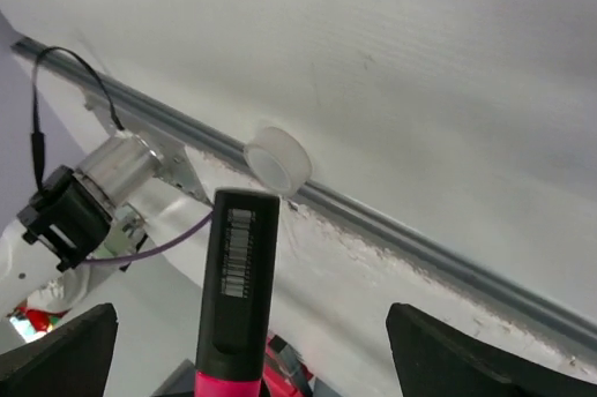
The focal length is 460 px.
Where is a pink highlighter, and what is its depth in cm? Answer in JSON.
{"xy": [240, 262], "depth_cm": 16.1}
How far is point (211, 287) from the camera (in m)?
0.163
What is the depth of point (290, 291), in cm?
57.9
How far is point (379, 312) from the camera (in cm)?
41.5
